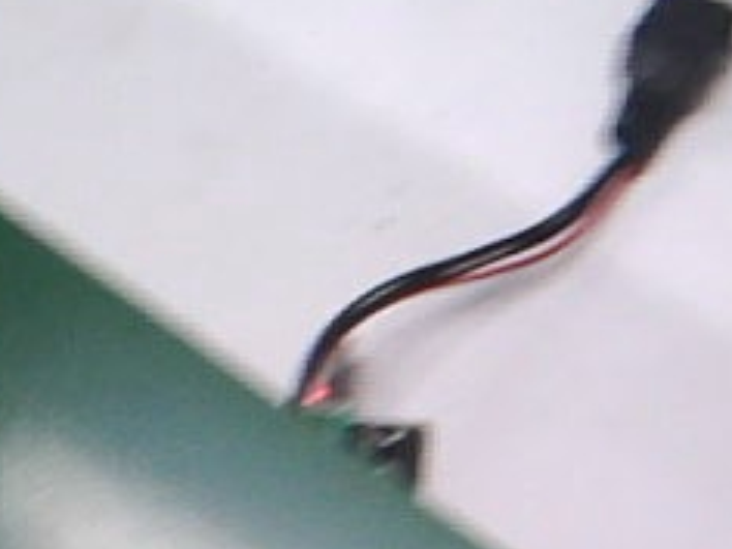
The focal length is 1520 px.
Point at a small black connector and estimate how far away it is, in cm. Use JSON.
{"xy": [687, 32], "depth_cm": 31.7}
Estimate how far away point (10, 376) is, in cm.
24.9
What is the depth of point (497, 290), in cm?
32.0
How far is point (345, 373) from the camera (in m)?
0.316
